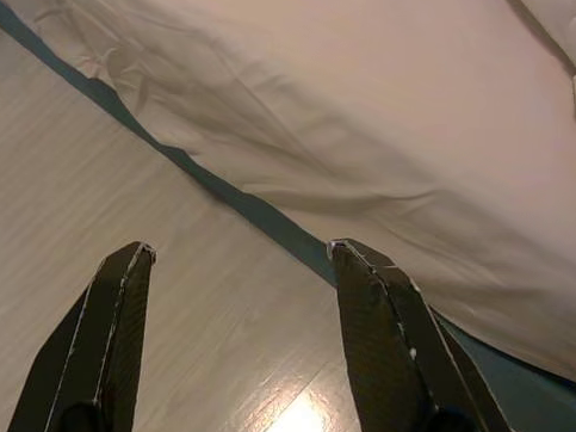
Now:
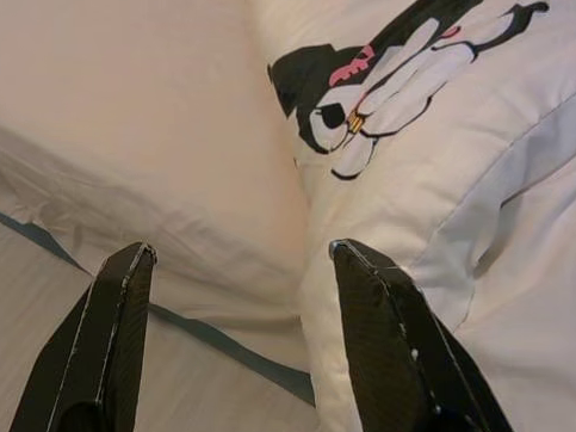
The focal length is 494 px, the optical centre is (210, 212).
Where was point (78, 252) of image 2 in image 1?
[141, 112]
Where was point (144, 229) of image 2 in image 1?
[217, 82]
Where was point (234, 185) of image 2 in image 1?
[329, 38]
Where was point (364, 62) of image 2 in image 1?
out of view
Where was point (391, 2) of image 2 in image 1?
out of view
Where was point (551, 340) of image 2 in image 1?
out of view
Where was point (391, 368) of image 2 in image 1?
on the gripper
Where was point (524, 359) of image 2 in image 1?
out of view
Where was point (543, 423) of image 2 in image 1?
out of view
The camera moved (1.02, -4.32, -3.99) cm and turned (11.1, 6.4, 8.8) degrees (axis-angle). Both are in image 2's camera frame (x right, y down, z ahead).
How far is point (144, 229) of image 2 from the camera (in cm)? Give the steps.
In image 1: (217, 82)
Lens distortion: small
Without the rotation = (217, 82) rotated by (-11.1, -6.4, -8.8) degrees = (150, 184)
Disparity in y = 184 - 229 = -45 px
Pixels from centre = 184 - 212 = -28 px
Depth = (focal length × move down - pixels from centre × move ahead) / disparity = (494 × (-4.32) - (-28) × (-3.99)) / (-45) = (-2134.08 - 111.72) / (-45) = -2245.8 / (-45) = 49.9 cm
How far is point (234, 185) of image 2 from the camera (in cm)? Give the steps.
In image 1: (329, 38)
Lens distortion: small
Without the rotation = (329, 38) rotated by (-11.1, -6.4, -8.8) degrees = (249, 131)
Disparity in y = 131 - 185 = -54 px
Pixels from centre = 131 - 212 = -81 px
Depth = (focal length × move down - pixels from centre × move ahead) / disparity = (494 × (-4.32) - (-81) × (-3.99)) / (-54) = (-2134.08 - 323.19) / (-54) = -2457.27 / (-54) = 45.5 cm
